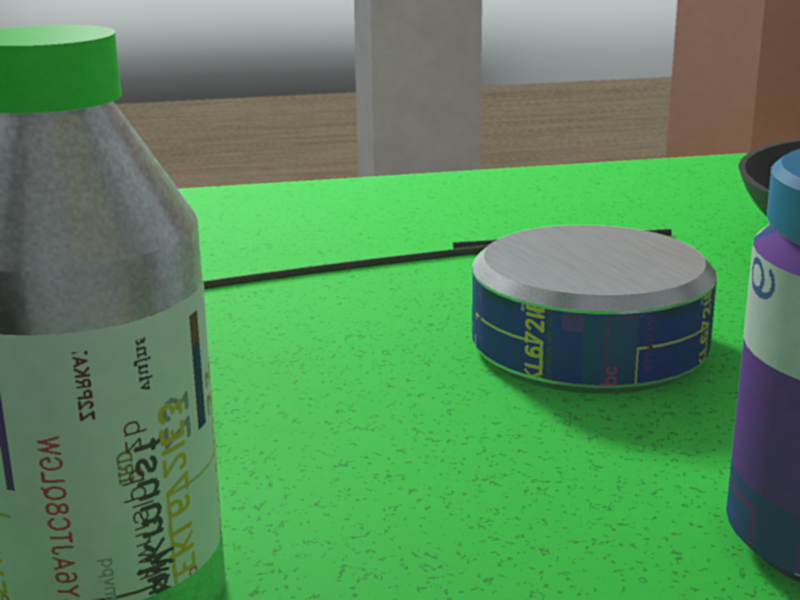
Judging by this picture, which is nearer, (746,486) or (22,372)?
(22,372)

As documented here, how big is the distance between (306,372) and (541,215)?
8.42 inches

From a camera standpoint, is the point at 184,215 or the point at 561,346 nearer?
the point at 184,215

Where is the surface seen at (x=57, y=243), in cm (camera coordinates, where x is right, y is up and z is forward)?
(-6.6, 1.1, 22.3)

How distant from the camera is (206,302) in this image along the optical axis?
466mm

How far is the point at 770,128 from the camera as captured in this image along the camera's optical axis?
1748 millimetres

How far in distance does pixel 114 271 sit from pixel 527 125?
4.045 meters

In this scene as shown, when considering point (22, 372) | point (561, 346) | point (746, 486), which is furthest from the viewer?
point (561, 346)

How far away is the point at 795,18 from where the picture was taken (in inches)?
66.70

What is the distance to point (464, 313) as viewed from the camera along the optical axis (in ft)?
1.481

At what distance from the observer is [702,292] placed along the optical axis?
381mm

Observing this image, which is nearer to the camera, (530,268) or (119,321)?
(119,321)

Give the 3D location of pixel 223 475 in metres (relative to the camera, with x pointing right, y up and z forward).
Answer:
(-0.051, -0.051, 0.334)

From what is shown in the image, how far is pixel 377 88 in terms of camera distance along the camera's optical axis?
2617 mm

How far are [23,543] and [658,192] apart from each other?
0.442 meters

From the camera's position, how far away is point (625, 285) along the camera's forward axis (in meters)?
0.377

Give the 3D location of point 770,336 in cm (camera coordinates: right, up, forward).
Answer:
(8.6, -0.8, 26.6)

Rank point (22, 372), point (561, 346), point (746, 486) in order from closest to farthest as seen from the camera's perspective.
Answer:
1. point (22, 372)
2. point (746, 486)
3. point (561, 346)

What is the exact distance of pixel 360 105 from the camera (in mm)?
2794

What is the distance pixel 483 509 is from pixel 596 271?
11.1 cm

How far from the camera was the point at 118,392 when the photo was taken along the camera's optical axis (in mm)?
234

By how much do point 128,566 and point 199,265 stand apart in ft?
0.219

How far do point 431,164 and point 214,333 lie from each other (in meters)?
2.299
